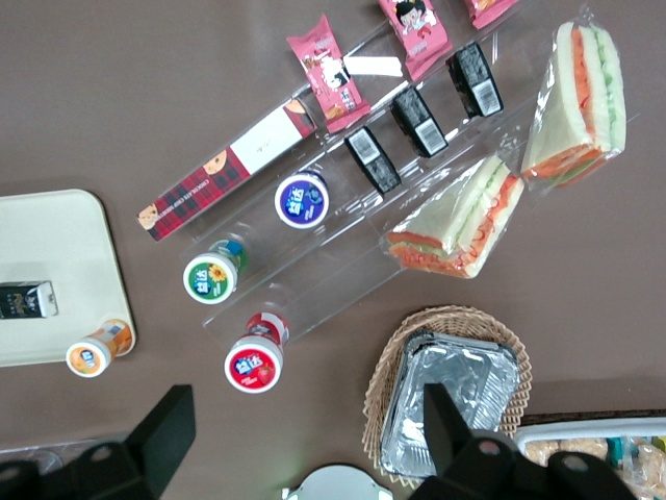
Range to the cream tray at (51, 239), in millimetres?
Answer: 595
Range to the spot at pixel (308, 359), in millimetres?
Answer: 644
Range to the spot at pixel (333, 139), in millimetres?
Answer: 533
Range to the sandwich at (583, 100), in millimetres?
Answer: 333
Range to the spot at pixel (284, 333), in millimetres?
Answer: 447
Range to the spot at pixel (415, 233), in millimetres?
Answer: 370
